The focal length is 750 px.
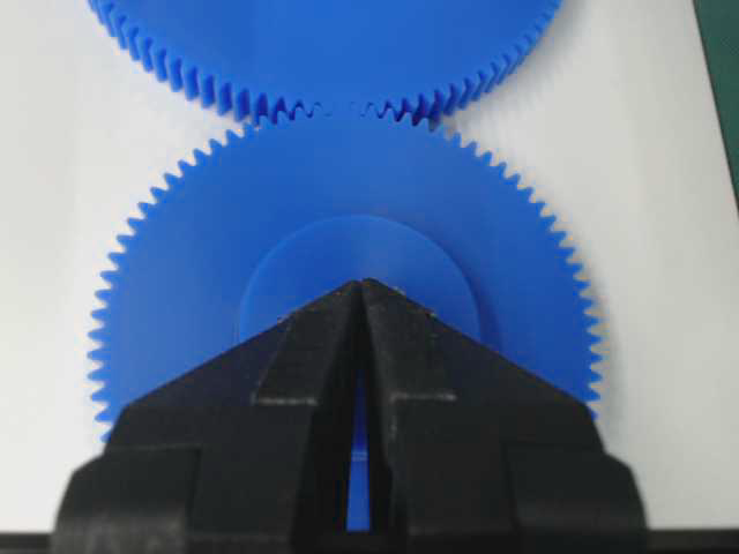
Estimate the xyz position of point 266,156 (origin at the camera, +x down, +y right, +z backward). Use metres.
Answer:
(-0.032, -0.024, -0.181)

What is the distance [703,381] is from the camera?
0.20 metres

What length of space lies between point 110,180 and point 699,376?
0.17m

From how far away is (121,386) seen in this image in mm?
173

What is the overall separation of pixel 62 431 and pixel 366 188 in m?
0.10

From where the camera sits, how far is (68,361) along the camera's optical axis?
0.20 metres

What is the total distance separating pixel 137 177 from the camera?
0.21m

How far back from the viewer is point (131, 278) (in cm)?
17.7

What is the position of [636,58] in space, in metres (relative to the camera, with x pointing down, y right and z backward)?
(-0.068, 0.081, -0.222)

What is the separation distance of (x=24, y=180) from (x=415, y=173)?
11.0 centimetres

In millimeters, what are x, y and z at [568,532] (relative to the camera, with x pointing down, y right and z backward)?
(21, 17, -63)

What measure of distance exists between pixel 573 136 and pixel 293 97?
8.2cm

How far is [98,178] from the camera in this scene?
0.687 feet

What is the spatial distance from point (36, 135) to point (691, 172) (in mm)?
186

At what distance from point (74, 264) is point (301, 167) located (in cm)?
7.2

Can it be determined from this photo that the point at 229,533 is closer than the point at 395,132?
Yes

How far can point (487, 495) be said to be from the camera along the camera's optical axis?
2.61 inches

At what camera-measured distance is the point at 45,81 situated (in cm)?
21.4

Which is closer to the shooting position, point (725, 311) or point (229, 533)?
point (229, 533)

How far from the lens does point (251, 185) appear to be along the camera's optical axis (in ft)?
0.59
